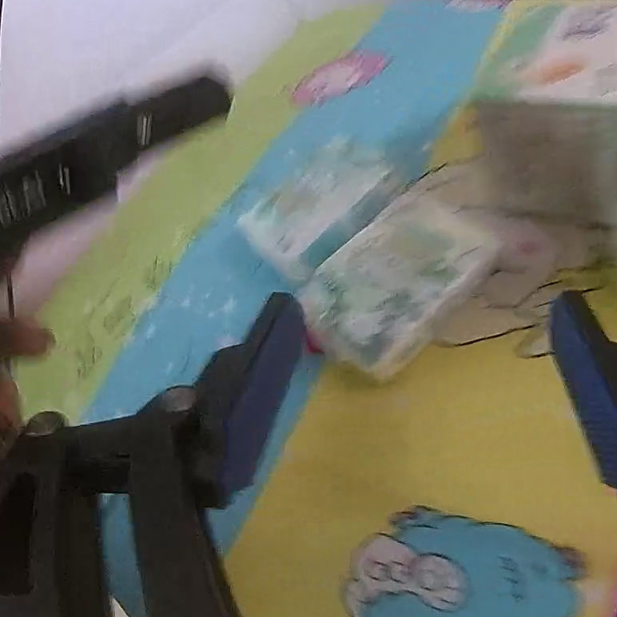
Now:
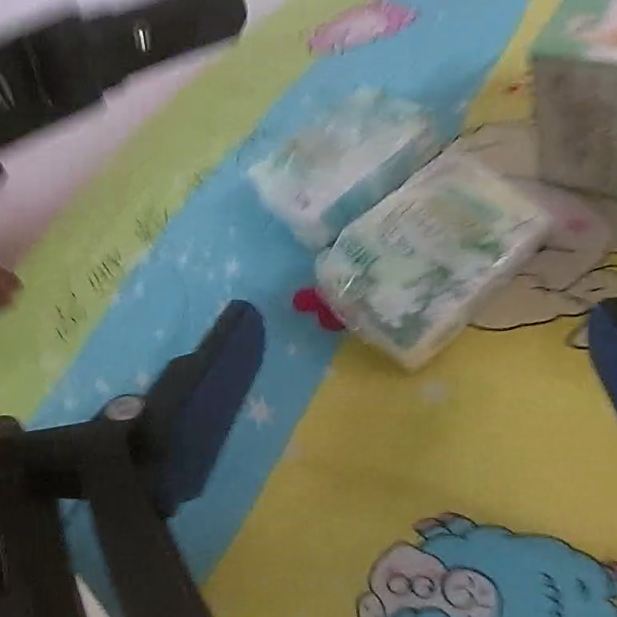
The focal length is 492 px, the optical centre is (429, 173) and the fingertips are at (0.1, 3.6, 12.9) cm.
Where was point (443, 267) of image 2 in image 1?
[403, 293]
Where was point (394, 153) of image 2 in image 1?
[363, 196]
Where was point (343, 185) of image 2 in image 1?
[318, 228]
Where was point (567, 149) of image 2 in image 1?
[514, 180]
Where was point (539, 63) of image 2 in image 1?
[479, 106]
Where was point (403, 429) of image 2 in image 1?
[376, 435]
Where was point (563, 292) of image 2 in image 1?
[514, 308]
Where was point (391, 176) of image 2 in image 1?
[360, 217]
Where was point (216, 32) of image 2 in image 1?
[203, 115]
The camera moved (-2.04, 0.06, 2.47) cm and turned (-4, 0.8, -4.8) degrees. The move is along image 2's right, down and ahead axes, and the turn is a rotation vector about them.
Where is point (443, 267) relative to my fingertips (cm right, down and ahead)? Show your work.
Same point in image 1: (403, 293)
Lens distortion: small
Corrected for the turn = (403, 293) rotated by (4, -0.8, 4.8) degrees = (388, 254)
Shift in x = 388 - 443 = -55 px
Pixels from centre = 388 - 429 = -41 px
Depth = (focal length · move right - pixels from centre · move ahead) / shift = (492 · (-2.04) - (-41) · 2.47) / (-55) = (-1003.68 - (-101.27)) / (-55) = -902.41 / (-55) = 16.4 cm
Right of the camera = (x - centre x) · depth / focal length = (443 - 429) · 16.4 / 492 = 0.5 cm
Down from the camera = (y - centre y) · depth / focal length = (267 - 173) · 16.4 / 492 = 3.1 cm
From the fingertips = (right, down, depth) - fingertips = (0.5, 3.1, 16.4) - (0.1, 3.6, 12.9) = (0.4, -0.5, 3.5) cm
Between the fingers? no
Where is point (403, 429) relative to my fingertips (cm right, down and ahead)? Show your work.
Same point in image 1: (376, 435)
Lens distortion: too large to triangulate
Estimated depth ≈ 14.4 cm
Right of the camera ≈ -0.9 cm
Down from the camera ≈ 8.3 cm
From the fingertips = (right, down, depth) - fingertips = (-0.9, 8.3, 14.4) - (0.1, 3.6, 12.9) = (-1.0, 4.7, 1.5) cm
Between the fingers? no
